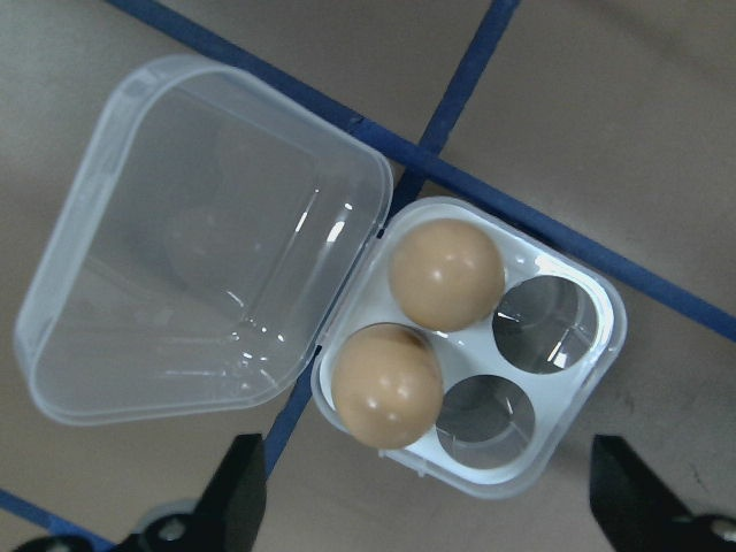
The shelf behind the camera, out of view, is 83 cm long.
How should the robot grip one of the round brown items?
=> Gently, without squeezing hard
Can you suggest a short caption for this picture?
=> Two brown eggs in an open four-hole case
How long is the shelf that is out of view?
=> 83 cm
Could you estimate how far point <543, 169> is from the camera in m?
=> 0.225
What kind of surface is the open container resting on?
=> It is resting on a greyish-brown surface crossed by dark blue lines.
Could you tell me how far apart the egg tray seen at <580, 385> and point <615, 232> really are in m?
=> 0.069
